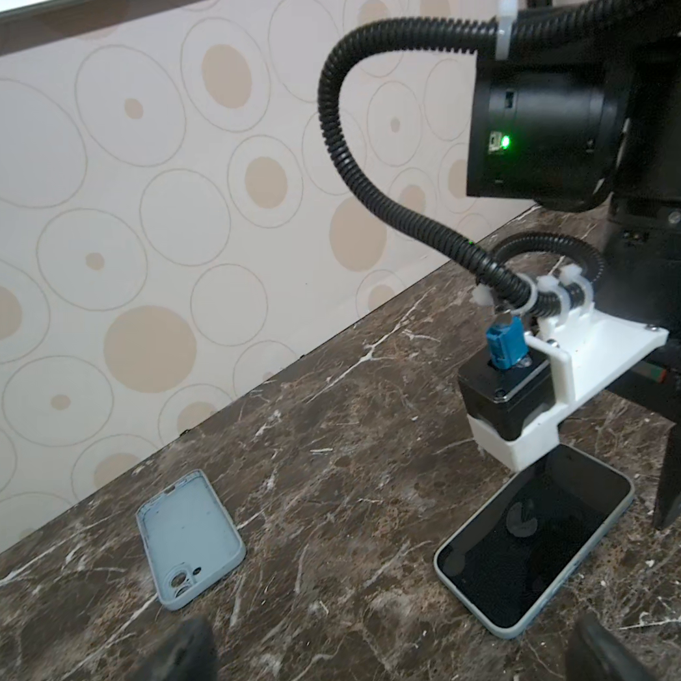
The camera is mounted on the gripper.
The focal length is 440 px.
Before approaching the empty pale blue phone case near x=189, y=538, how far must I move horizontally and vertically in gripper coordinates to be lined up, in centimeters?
Left 18.7 centimetres, then down 21.7 centimetres
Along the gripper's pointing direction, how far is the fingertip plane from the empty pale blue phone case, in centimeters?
25.4 centimetres
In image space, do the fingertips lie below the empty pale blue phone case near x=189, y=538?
Yes
